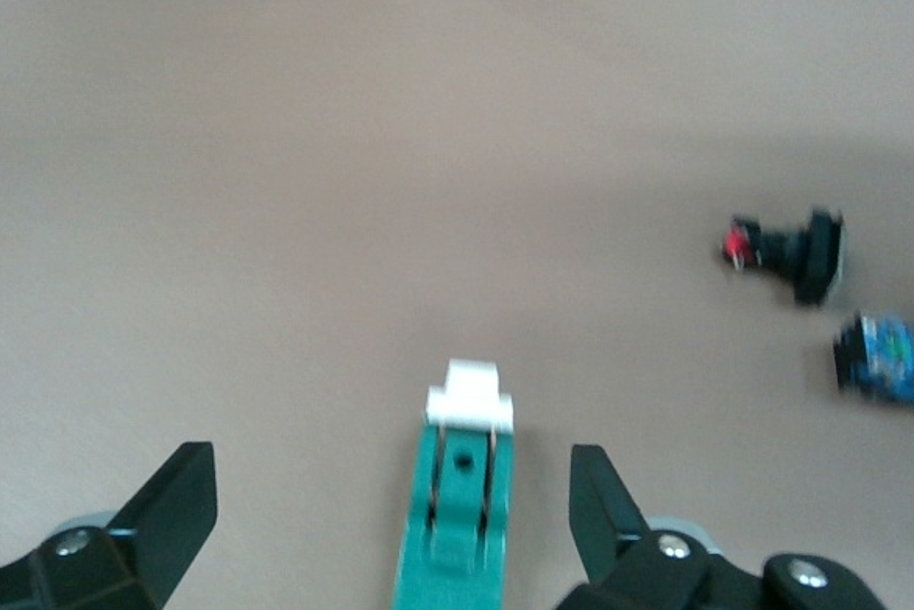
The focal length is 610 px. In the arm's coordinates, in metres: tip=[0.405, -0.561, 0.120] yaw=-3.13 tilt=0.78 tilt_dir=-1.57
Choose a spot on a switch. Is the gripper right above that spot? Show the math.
Switch: at (457, 526)
Spot straight below the gripper: (405, 562)
Error right in the image ≈ 0.021 m
Error up in the image ≈ 0.012 m
Image right, in the arm's axes = (cos(yaw), sin(yaw)) = (cos(-3.13), sin(-3.13)) = (-1.000, -0.012)
Image up, in the arm's axes = (-sin(yaw), cos(yaw)) = (0.012, -1.000)
Move = error right · image right + error up · image up = 0.021 · (-1.000, -0.012) + 0.012 · (0.012, -1.000) = (-0.021, -0.012) m
Goal = tip + move = (0.405, -0.561) + (-0.021, -0.012) = (0.384, -0.573) m
Length of the move = √((-0.021)² + (-0.012)²) = 0.024 m
Lined up (within 0.02 m)? 0.024 ≥ 0.02, so no
